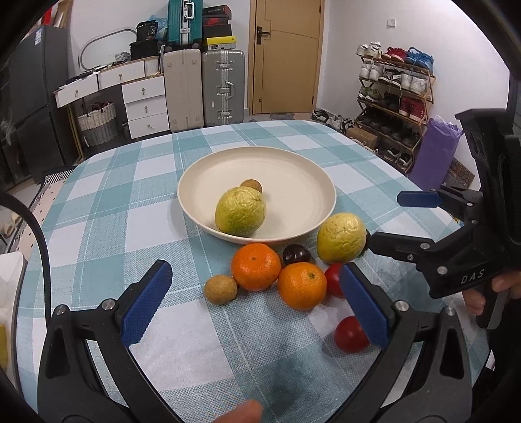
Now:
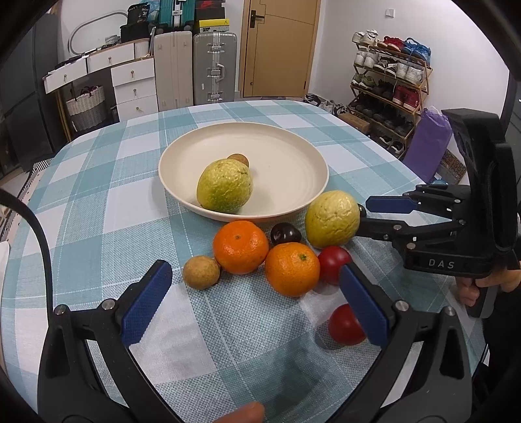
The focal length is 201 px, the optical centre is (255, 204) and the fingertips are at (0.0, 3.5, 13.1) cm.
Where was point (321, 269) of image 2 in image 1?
[328, 285]
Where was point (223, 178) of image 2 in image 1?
[239, 205]
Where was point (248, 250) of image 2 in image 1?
[262, 270]
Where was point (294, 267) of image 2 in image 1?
[303, 284]
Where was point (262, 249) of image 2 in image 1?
[275, 268]
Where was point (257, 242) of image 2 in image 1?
[270, 263]
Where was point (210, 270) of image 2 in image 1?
[229, 288]
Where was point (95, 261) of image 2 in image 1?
[118, 277]
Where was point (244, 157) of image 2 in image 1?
[257, 182]
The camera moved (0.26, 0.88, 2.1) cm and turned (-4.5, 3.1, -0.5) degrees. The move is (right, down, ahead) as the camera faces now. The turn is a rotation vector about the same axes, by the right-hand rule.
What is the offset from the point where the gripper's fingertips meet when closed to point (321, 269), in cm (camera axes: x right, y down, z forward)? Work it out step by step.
In image 1: (328, 285)
Lens distortion: too large to triangulate
Depth ≈ 16.0 cm
Right of the camera ≈ 5.7 cm
Down from the camera ≈ 5.7 cm
Offset = (right, down, depth) - fingertips = (5.7, 5.7, 16.0) - (0.0, 3.5, 13.1) = (5.7, 2.2, 2.9) cm
Between the fingers? no
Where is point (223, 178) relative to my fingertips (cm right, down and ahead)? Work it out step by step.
In image 1: (239, 205)
Lens distortion: small
Without the rotation = (239, 205) rotated by (4.5, -3.1, 0.5) degrees = (228, 189)
Shift in y = 189 - 178 = 11 px
Pixels from centre = 189 - 204 = -15 px
Depth = (focal length · move down - pixels from centre · move ahead) / shift = (201 · 0.88 - (-15) · 2.1) / 11 = (176.88 - (-31.5)) / 11 = 208.38 / 11 = 18.9 cm
Right of the camera = (x - centre x) · depth / focal length = (223 - 255) · 18.9 / 201 = -3.0 cm
Down from the camera = (y - centre y) · depth / focal length = (178 - 204) · 18.9 / 201 = -2.4 cm
Offset = (right, down, depth) - fingertips = (-3.0, -2.4, 18.9) - (0.0, 3.5, 13.1) = (-3.0, -5.9, 5.8) cm
Between the fingers? no
